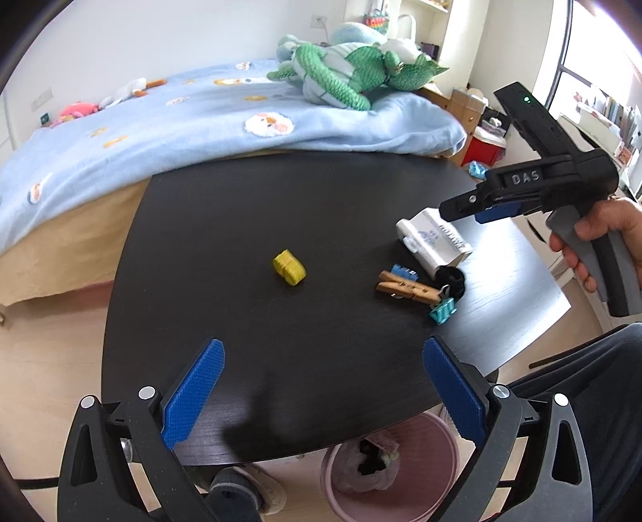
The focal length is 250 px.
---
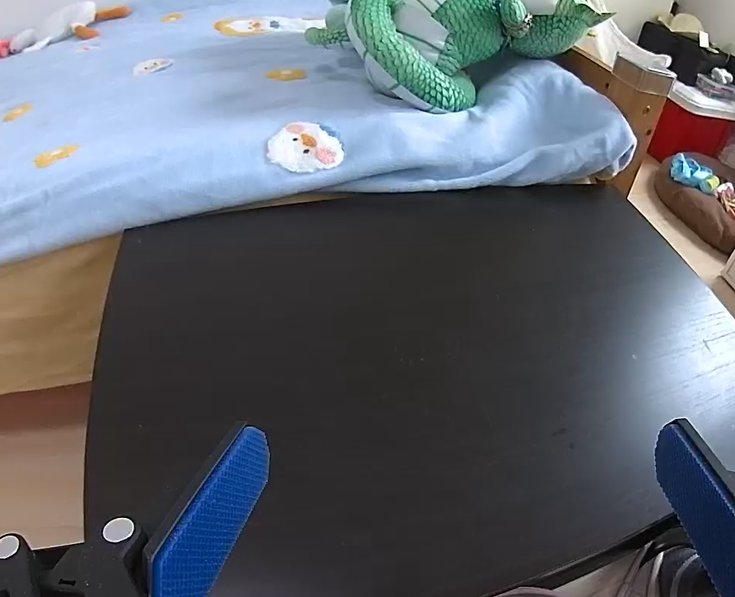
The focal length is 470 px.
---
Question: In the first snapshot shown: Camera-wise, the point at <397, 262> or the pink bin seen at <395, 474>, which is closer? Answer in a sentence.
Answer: Comparing how far the point at <397, 262> and the pink bin seen at <395, 474> are from the camera, the nearer is the point at <397, 262>.

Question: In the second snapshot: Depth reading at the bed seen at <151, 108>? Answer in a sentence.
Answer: The depth at the bed seen at <151, 108> is 60 centimeters.

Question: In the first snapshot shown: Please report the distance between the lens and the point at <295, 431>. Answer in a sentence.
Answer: Judging by eye, the point at <295, 431> is 14 centimeters from the camera.

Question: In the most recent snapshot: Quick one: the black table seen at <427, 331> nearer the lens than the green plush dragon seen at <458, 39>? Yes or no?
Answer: yes

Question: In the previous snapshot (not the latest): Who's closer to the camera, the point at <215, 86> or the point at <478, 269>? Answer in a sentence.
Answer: Between the point at <215, 86> and the point at <478, 269>, the one closer to the camera is the point at <478, 269>.

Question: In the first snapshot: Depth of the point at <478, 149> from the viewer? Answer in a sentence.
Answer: The point at <478, 149> is at a depth of 120 centimeters.

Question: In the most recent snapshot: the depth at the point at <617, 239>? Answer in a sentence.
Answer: The estimated depth of the point at <617, 239> from the camera is 46 centimeters.

